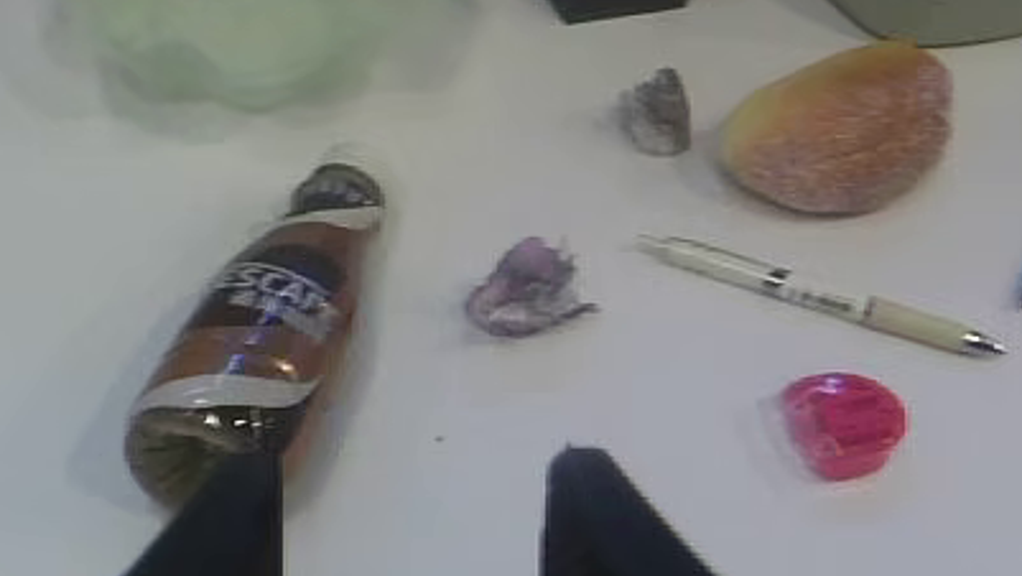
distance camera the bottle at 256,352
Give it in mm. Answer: I'd say 404 mm.
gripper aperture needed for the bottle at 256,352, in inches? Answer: Something like 2.0 in.
